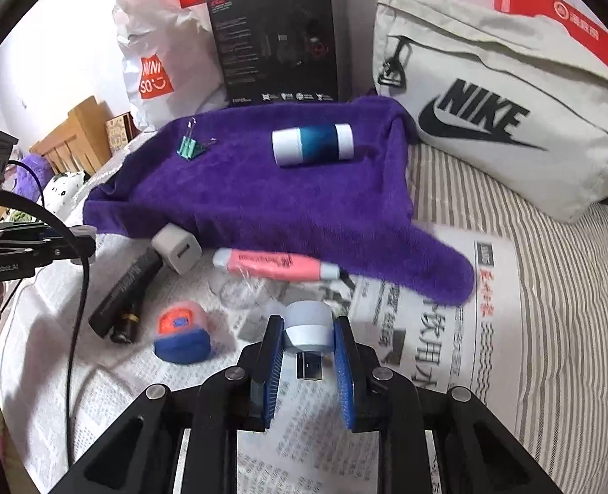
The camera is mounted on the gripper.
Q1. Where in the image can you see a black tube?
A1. column 128, row 291

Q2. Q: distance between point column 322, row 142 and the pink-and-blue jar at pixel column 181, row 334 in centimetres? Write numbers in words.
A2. Twenty centimetres

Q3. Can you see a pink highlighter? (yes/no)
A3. Yes

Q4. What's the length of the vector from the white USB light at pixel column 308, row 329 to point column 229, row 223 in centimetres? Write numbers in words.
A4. Ten centimetres

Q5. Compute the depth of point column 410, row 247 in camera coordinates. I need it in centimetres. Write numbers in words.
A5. Thirteen centimetres

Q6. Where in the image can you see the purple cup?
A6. No purple cup in this image

